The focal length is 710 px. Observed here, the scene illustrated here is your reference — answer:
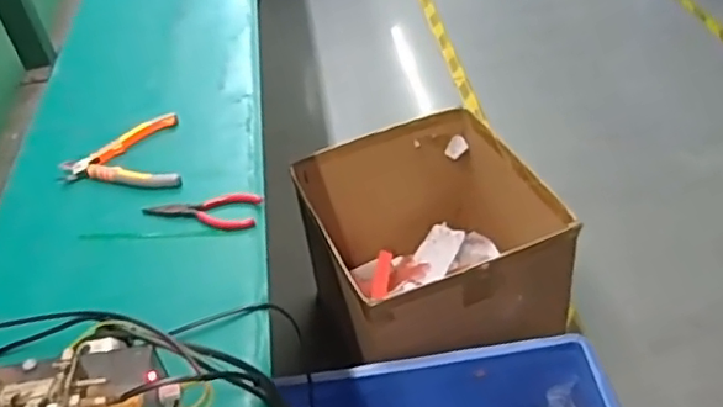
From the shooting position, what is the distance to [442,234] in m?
1.567

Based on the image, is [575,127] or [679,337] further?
[575,127]

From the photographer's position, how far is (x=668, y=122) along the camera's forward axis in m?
1.994

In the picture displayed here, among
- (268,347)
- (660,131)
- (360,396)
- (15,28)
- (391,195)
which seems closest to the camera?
(268,347)

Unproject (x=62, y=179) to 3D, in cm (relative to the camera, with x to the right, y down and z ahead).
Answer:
(-35.0, -2.8, 83.0)

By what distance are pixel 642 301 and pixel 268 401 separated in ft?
4.155

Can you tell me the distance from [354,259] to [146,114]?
0.746 meters

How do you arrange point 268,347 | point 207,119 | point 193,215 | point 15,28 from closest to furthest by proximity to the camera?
point 268,347 → point 193,215 → point 207,119 → point 15,28

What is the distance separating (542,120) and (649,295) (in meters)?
0.755

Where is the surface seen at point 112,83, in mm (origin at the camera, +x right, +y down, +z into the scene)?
(-348, -168, 994)

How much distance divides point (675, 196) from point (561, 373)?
0.739 metres

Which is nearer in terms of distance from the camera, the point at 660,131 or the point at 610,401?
the point at 610,401

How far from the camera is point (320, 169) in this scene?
1487 mm

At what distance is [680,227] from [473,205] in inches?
18.55

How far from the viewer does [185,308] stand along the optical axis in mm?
672

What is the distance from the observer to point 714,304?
1546 mm

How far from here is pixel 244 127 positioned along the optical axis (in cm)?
86.7

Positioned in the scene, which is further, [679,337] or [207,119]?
[679,337]

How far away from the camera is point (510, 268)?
1199mm

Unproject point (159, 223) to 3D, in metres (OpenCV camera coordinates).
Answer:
(-0.213, 0.022, 0.751)

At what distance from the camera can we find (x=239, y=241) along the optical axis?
0.720m

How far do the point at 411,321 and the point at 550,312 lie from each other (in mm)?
264

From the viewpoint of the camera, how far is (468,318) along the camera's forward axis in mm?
1216
